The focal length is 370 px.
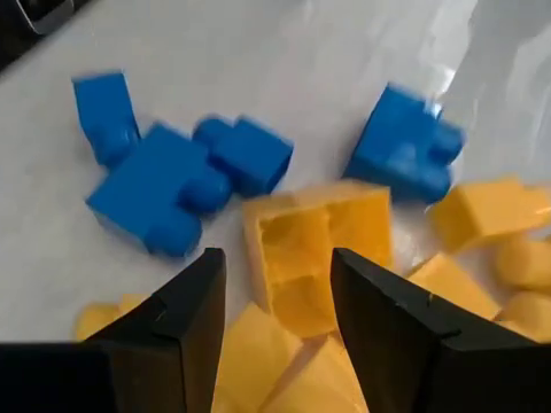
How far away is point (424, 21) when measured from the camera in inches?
13.09

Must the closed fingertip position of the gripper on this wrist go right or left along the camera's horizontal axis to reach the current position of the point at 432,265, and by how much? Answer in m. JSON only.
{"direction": "right", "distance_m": 0.077}

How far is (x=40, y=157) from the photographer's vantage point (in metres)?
0.225

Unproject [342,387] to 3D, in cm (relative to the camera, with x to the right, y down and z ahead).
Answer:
(2.7, 7.4, 15.5)

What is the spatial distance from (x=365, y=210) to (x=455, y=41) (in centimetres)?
22.8

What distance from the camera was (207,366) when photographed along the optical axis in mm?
79

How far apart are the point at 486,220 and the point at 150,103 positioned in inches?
8.69

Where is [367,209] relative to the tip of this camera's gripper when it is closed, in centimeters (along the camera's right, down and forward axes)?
(4.3, -1.7, 7.1)

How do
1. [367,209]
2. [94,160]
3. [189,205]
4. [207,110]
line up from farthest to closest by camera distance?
[207,110]
[94,160]
[189,205]
[367,209]

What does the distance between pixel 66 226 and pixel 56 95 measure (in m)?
0.104

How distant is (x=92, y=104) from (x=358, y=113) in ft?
0.590

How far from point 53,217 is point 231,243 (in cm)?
10.7

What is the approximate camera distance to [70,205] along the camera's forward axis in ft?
0.702

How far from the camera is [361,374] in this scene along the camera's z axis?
88mm

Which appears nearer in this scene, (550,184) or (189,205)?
(189,205)

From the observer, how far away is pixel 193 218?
19.6 cm

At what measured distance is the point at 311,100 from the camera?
0.275m

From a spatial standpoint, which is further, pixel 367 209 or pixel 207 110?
pixel 207 110

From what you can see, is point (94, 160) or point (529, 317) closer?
point (529, 317)

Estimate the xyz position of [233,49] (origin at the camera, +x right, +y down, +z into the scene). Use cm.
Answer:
(-3.3, -12.3, 29.0)

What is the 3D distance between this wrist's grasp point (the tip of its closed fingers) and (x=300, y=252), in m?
0.068

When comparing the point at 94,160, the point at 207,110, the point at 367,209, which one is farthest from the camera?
the point at 207,110

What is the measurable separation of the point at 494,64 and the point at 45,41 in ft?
1.165

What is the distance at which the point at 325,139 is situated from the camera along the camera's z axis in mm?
261

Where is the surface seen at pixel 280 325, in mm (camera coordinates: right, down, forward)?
(2, 53, 167)

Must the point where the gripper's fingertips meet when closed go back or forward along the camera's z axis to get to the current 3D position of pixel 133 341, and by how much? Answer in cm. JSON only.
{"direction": "back", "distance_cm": 5.4}

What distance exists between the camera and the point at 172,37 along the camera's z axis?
0.288m
